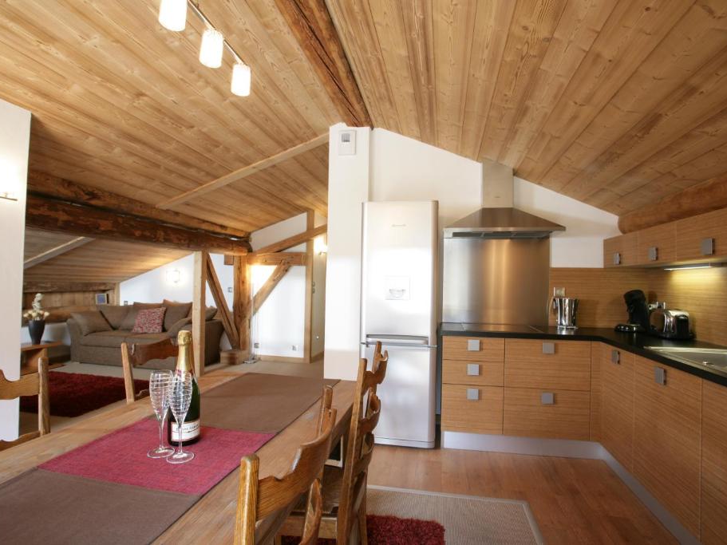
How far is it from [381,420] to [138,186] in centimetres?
319

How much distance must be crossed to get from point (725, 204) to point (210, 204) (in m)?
4.88

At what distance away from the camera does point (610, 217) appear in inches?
130

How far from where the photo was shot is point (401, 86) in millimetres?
2613

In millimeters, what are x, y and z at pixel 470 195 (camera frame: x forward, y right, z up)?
(3546, 957, 685)

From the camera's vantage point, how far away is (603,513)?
2165 mm

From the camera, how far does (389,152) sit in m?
3.66

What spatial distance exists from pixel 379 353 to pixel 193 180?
132 inches

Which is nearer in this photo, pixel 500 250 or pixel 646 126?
pixel 646 126

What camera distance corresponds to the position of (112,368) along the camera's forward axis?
582cm

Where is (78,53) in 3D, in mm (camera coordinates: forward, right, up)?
(2256, -1619, 1243)

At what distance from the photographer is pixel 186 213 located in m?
4.99

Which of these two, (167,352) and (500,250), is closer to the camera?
(167,352)

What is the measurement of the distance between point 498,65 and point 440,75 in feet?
1.29

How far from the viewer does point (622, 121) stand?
2026 millimetres

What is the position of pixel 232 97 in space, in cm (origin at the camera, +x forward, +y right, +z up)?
(304, -100, 134)

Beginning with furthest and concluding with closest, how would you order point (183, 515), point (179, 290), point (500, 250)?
point (179, 290)
point (500, 250)
point (183, 515)

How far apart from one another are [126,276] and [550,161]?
23.6 feet

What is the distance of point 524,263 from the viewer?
3.48m

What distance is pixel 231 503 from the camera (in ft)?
2.77

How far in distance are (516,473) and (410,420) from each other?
2.58ft

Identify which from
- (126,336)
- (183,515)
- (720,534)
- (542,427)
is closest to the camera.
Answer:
(183,515)
